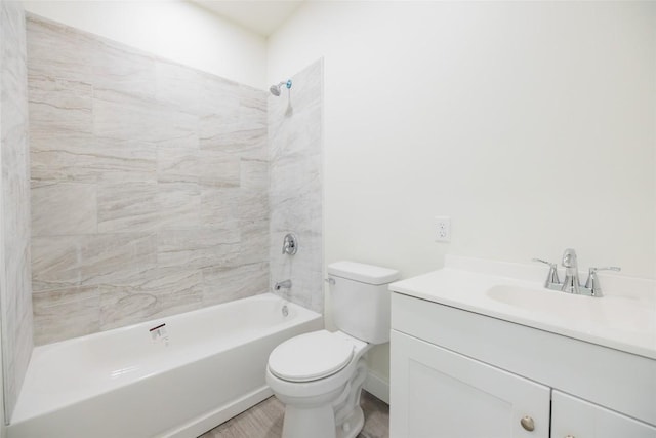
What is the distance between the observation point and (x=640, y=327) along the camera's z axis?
741 mm

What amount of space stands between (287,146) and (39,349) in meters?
1.92

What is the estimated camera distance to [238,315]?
2.17 m

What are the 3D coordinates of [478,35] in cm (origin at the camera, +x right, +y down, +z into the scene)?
(65, -79, 118)

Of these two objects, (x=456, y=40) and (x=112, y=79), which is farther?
(x=112, y=79)

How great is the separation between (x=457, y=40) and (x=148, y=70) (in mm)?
1863

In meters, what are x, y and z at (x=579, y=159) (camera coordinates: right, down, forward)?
(0.88, -0.21, 0.96)

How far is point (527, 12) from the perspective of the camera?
1.04 m

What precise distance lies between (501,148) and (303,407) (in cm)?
137

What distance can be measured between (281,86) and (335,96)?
643 mm

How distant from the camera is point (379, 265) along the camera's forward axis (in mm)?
1598

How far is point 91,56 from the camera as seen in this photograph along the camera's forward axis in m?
1.61

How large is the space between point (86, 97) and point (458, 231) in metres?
2.18

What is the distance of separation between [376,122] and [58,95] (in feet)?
5.86

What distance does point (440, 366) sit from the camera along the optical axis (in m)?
0.88

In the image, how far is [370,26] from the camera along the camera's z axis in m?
1.58

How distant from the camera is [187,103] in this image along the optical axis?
1.95 m

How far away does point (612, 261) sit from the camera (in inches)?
35.6

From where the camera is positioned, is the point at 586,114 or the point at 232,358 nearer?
the point at 586,114

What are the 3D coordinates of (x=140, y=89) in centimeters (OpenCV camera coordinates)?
(-122, -84, 178)

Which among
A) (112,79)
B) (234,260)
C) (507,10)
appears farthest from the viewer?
(234,260)

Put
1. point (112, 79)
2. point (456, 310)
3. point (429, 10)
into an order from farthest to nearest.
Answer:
point (112, 79)
point (429, 10)
point (456, 310)
